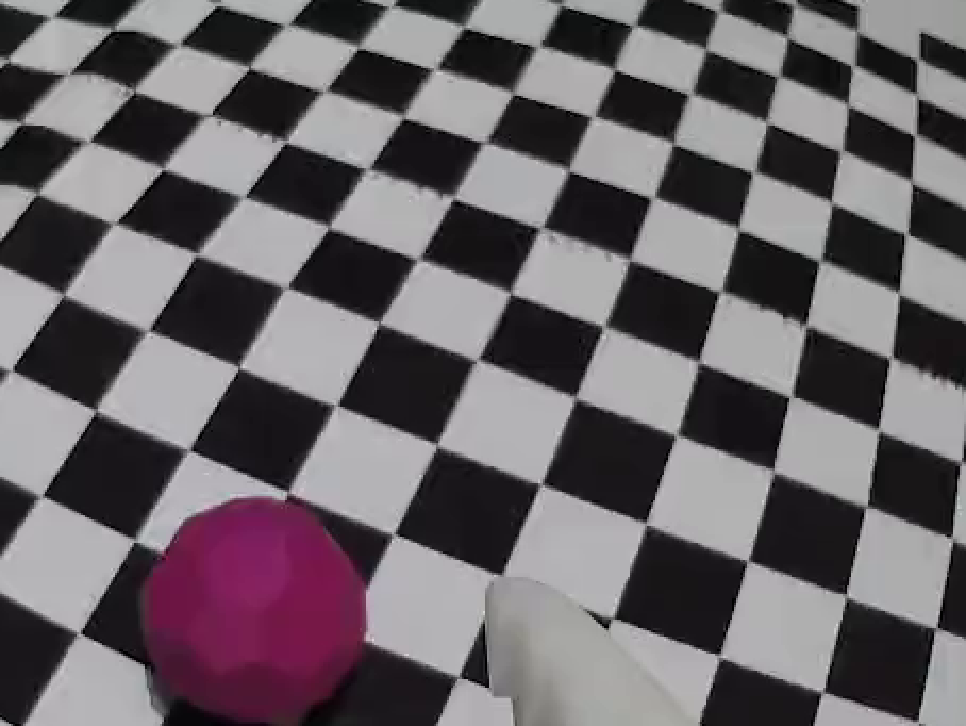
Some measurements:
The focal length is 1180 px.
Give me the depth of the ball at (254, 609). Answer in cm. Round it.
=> 16
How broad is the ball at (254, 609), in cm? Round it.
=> 3
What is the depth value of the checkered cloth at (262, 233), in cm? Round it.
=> 24
